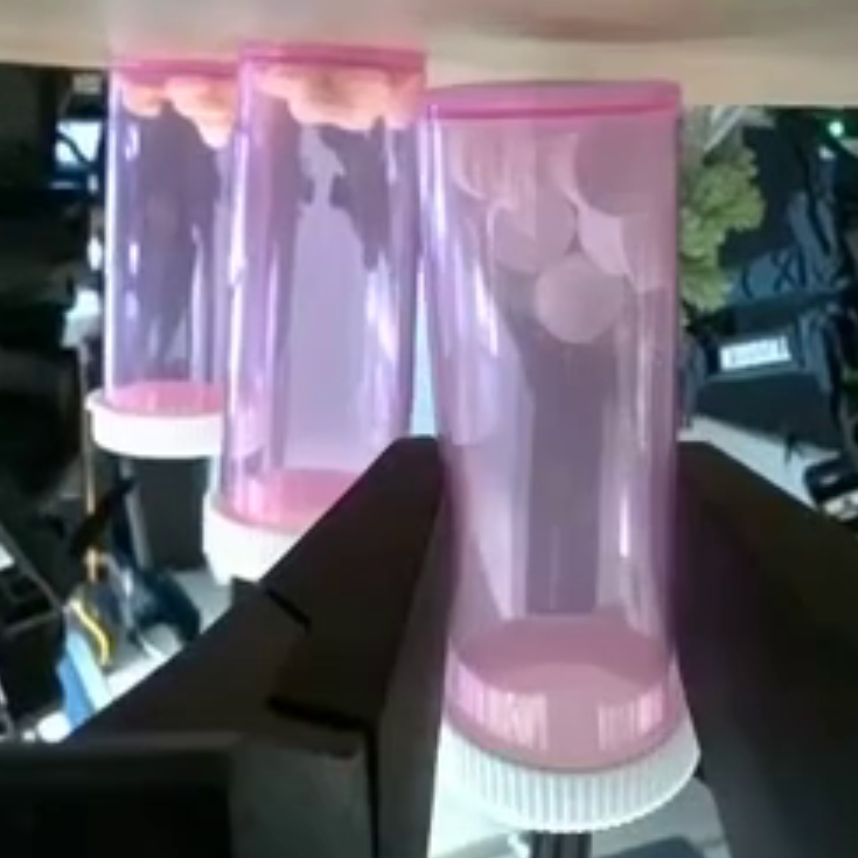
what length is the pink bottle
Use m. Just the number.
Answer: 0.062
the pink bottle, width
Use m. Just the number.
Answer: 0.019
Tell me the distance from the viewpoint to the pink bottle. Use m. Just the number.
Answer: 0.093
